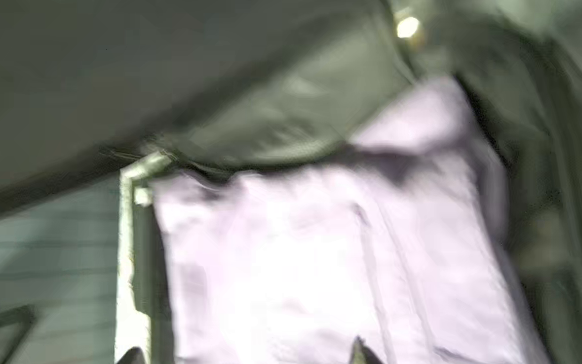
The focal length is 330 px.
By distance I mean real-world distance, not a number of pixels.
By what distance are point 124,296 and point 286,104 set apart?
0.610 metres

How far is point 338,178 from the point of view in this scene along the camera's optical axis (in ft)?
0.896

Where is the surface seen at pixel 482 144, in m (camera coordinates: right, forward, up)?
(0.106, 0.203, 0.020)

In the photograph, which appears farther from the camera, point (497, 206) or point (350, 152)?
point (350, 152)

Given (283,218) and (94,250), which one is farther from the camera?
(94,250)

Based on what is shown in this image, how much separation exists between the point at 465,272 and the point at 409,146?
3.26 inches

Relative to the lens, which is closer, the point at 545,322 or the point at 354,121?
the point at 545,322

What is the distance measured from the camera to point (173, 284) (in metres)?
0.344

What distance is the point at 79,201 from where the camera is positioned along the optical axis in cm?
69.0

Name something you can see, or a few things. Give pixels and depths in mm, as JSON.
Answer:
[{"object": "jeans", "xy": [305, 277], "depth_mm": 296}]

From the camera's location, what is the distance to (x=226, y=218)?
34.1 centimetres

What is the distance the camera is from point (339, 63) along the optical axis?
0.220m

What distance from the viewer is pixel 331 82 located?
231 mm

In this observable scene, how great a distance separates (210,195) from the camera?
13.52 inches

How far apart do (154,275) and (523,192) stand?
0.326 metres

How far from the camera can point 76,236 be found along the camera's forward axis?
2.220 ft

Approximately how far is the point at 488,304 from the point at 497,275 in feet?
0.047

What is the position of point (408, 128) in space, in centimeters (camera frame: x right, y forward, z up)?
(7.8, 23.7, 3.5)
